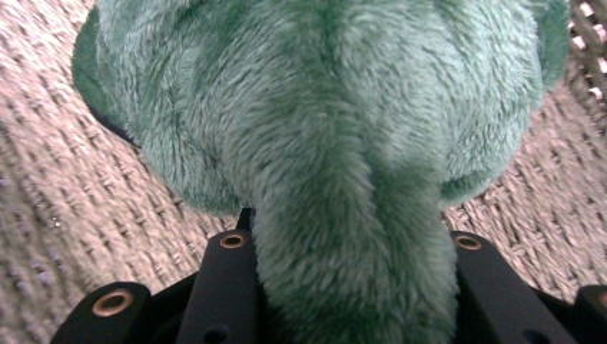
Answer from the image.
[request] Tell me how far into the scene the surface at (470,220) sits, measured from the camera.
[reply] 151 mm
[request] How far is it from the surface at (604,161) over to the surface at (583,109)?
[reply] 27 mm
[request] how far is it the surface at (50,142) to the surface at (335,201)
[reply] 166 mm
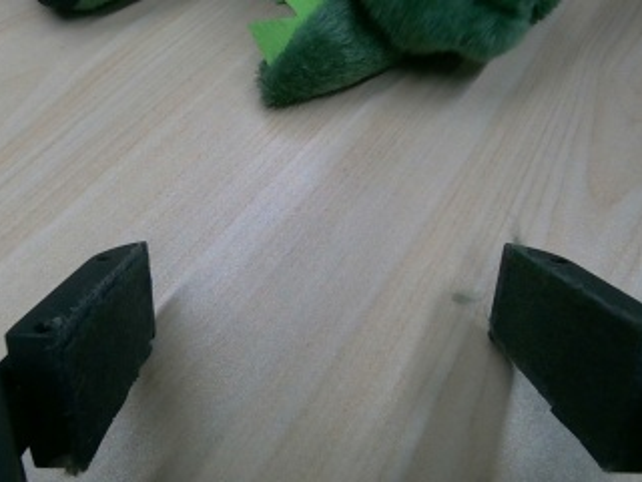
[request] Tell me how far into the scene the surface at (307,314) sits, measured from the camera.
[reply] 106 mm
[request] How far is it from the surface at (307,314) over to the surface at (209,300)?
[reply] 24 mm
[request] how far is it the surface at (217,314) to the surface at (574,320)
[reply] 73 mm
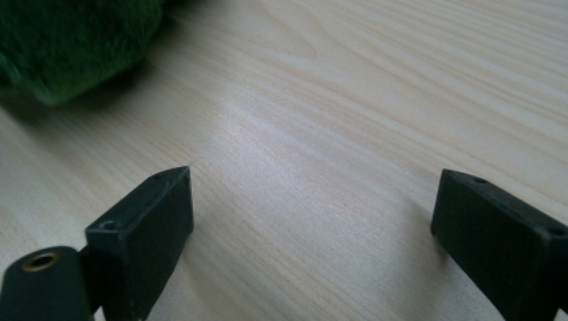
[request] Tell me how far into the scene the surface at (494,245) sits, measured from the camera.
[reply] 64 mm
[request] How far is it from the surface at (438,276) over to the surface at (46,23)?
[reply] 154 mm
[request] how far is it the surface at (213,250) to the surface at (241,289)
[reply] 16 mm
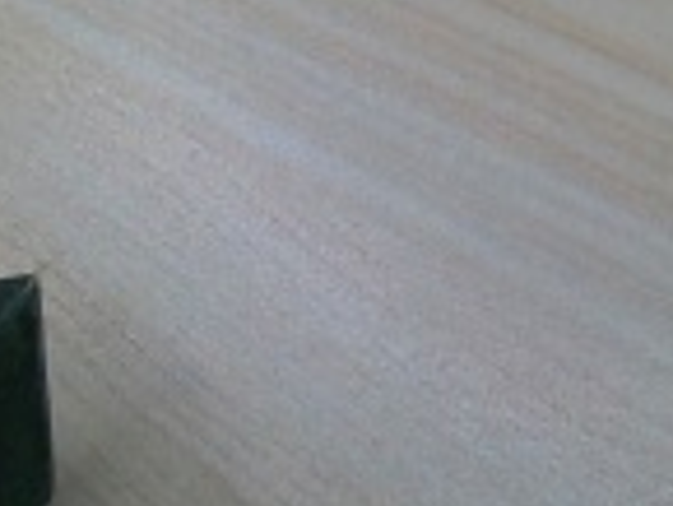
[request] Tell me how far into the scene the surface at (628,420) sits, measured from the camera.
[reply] 104 mm
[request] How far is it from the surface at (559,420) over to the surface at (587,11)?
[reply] 57 mm
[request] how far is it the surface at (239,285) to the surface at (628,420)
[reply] 44 mm
